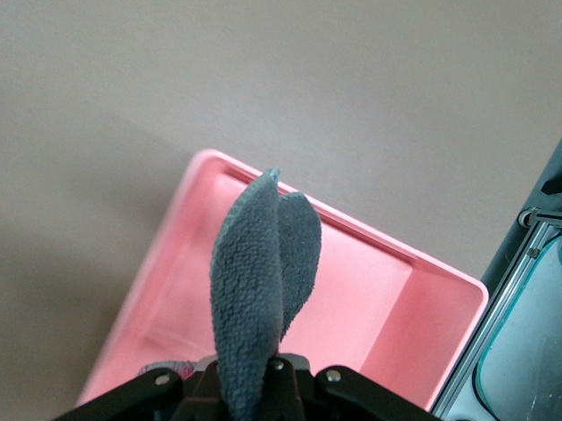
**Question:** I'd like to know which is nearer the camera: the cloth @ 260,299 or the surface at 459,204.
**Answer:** cloth @ 260,299

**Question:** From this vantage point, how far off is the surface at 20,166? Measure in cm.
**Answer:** 31

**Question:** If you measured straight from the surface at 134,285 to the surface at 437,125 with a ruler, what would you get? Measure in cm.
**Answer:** 34

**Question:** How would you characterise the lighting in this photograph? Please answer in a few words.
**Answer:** Soft and fairly even, with faint shadows.

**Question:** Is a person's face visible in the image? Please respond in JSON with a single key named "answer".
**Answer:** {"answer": "no"}

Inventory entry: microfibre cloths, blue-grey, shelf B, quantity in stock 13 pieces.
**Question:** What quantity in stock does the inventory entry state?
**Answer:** The inventory entry states a stock quantity of 13 pieces.

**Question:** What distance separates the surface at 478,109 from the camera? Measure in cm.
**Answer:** 35

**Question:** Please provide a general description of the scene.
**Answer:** A black gripper holds a folded blue-grey cloth above a pink rectangular container resting on a plain, light-coloured surface. A small pinkish item is partly visible in the container near the gripper. At the right edge is part of another object with a grey-blue frame and a clear panel.

